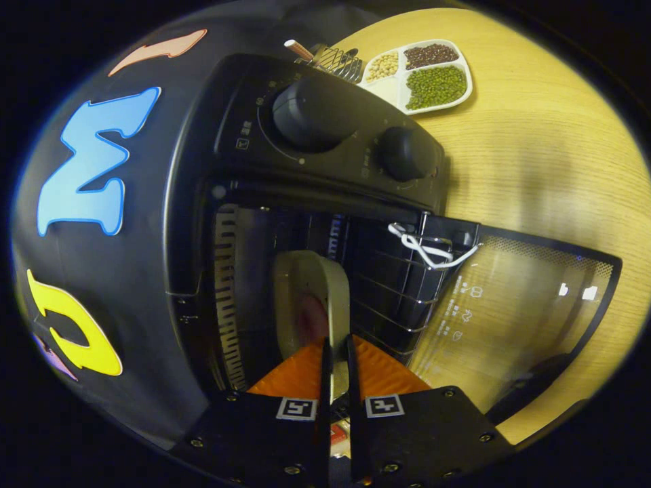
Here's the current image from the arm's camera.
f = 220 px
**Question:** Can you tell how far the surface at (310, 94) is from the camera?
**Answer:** Approx. 2.6 inches

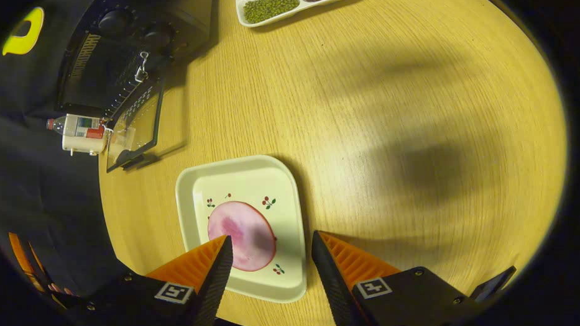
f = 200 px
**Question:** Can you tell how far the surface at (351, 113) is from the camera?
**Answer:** Approx. 5.7 inches

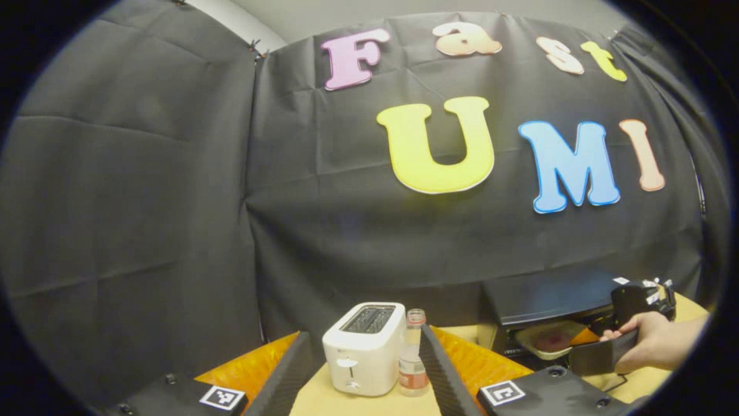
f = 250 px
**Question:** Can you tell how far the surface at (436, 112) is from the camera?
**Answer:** Approx. 28.7 inches

